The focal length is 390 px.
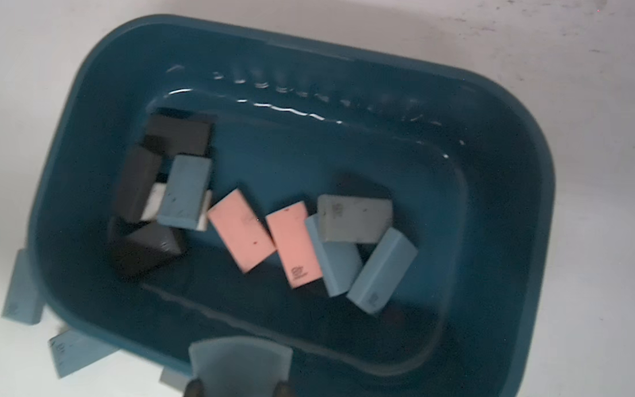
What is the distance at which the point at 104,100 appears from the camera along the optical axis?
211mm

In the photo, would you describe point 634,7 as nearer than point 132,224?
No

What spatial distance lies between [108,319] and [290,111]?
0.160 m

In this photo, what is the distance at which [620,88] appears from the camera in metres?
0.272

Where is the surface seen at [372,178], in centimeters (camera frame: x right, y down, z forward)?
(3.1, -1.2, 25.4)

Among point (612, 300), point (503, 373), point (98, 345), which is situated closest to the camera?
point (503, 373)

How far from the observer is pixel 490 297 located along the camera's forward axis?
8.36 inches

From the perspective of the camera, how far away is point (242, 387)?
0.088 meters

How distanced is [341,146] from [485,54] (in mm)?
108

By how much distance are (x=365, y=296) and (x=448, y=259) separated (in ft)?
0.186

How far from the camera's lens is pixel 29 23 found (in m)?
0.267

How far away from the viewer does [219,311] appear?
0.239m

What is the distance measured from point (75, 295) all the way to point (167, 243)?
0.059 m

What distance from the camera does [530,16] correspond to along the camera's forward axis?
0.910ft

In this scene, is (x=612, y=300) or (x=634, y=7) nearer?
(x=612, y=300)

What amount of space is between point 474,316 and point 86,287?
210mm

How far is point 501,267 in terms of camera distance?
0.686 feet

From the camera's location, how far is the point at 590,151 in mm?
266

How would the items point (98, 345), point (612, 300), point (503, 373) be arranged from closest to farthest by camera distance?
1. point (503, 373)
2. point (98, 345)
3. point (612, 300)

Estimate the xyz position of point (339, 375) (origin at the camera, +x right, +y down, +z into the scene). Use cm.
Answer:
(1.0, 9.0, 22.2)

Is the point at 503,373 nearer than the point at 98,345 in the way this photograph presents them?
Yes

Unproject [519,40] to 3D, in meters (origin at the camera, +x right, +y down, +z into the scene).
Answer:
(0.124, -0.094, 0.275)

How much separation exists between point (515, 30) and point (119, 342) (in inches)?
11.56
